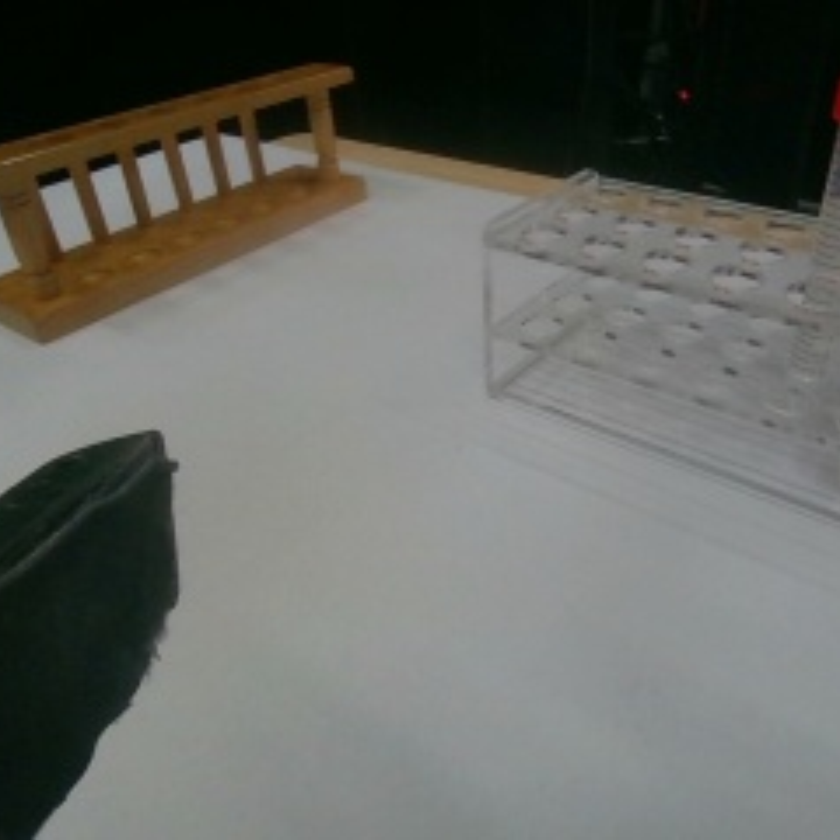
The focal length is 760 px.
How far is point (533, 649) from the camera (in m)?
0.21
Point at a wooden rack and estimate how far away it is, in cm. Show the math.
Pixel: (64, 288)
Edge pixels: (142, 111), (186, 277)
Apparent size = √((186 − 142)² + (277 − 111)²) = 172 px
True size ≈ 8.7 cm
Distance = focal length × true size ÷ apparent size = 760 × 8.7 ÷ 172 = 38.4 cm
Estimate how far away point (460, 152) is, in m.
1.70
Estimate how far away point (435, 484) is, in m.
0.27
